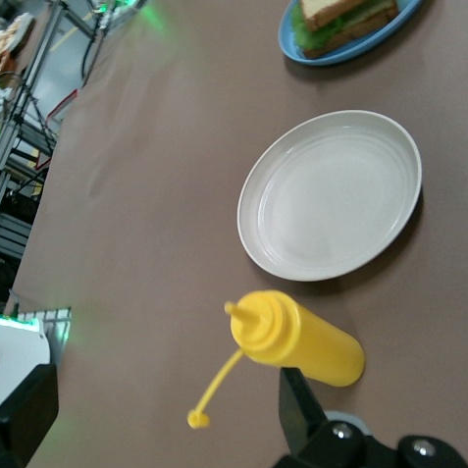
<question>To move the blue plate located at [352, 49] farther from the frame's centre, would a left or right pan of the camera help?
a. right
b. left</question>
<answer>b</answer>
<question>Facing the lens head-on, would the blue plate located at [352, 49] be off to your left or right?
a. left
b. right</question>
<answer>a</answer>
